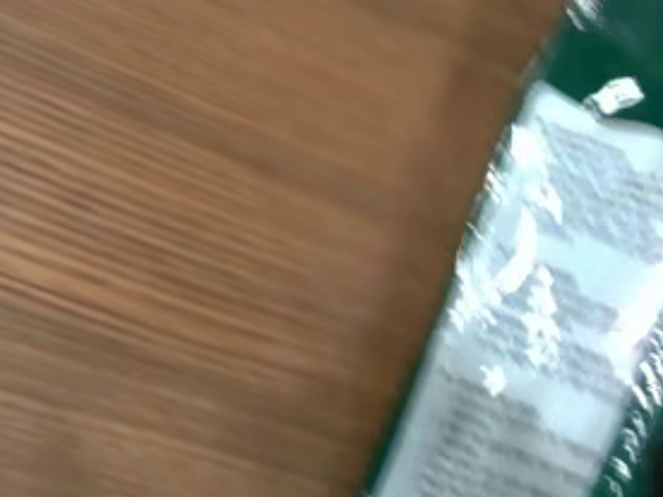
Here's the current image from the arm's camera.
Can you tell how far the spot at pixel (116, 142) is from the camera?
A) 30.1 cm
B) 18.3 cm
B)

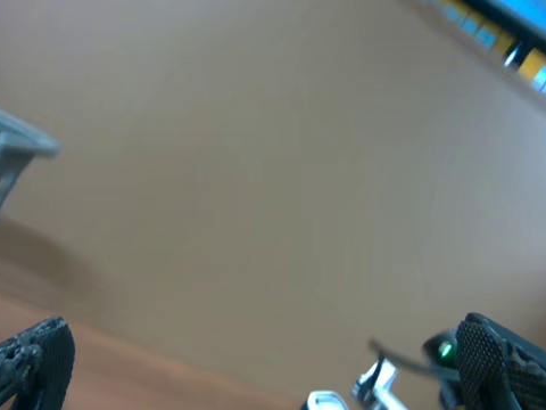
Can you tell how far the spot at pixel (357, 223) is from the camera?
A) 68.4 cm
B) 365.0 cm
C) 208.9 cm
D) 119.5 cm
A)

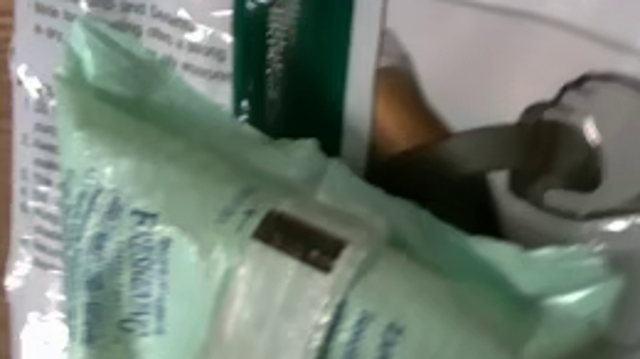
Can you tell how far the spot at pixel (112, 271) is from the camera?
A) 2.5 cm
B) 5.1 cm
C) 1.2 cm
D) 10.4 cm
D)

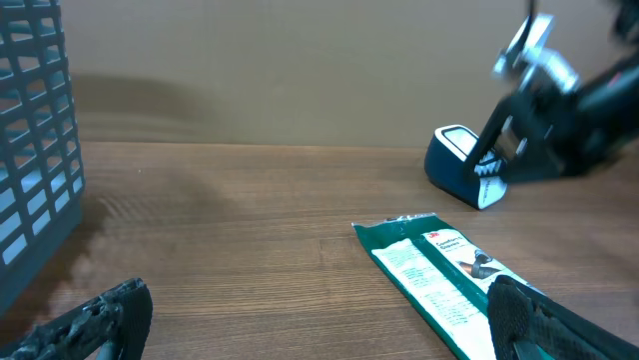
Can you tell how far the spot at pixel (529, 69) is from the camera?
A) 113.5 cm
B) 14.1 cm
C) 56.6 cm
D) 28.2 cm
D)

